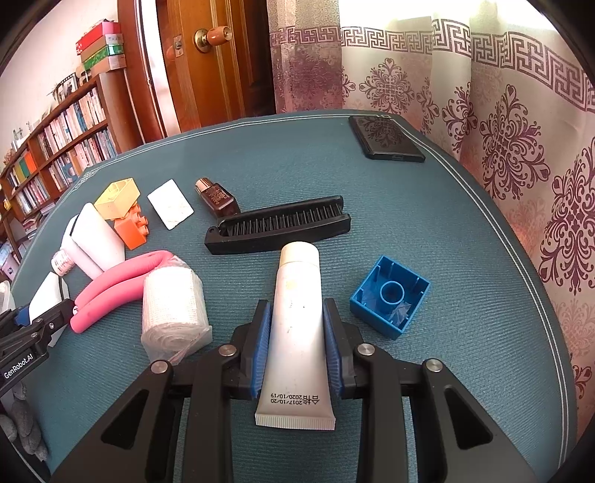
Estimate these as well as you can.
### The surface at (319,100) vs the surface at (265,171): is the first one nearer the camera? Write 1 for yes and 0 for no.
0

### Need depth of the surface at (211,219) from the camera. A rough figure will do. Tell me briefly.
Approximately 7 inches.

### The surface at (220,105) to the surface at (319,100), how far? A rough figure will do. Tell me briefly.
Around 10 inches, point to point.

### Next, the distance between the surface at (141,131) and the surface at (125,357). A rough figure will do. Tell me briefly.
Around 53 inches, point to point.

